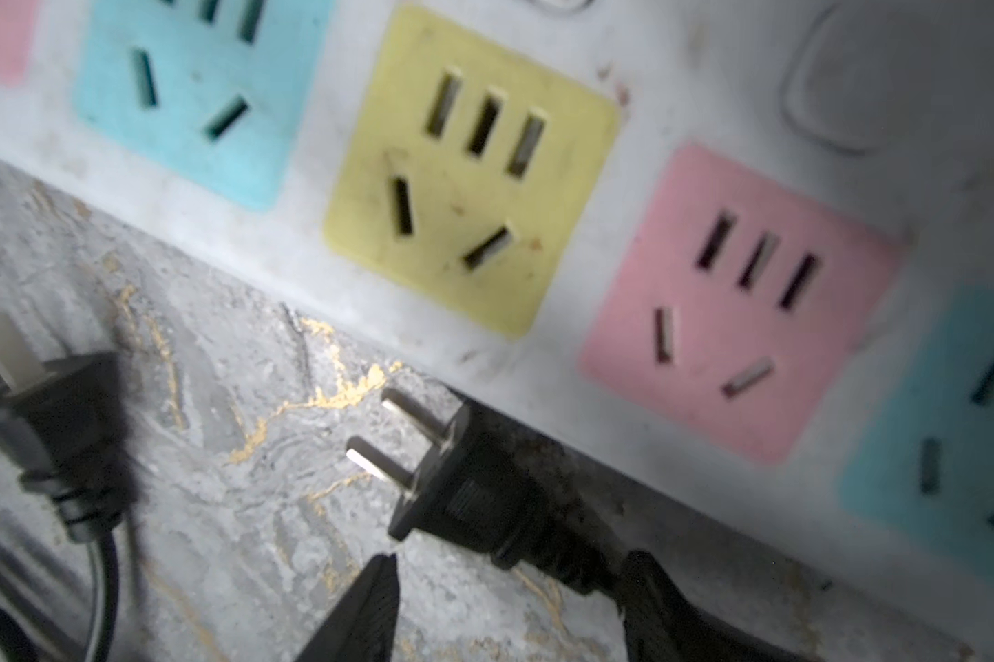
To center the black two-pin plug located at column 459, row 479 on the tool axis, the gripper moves 1.1 centimeters to the left and 2.1 centimeters up.
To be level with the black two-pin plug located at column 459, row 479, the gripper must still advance 0.6 centimeters.
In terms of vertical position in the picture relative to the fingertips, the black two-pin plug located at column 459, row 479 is further up.
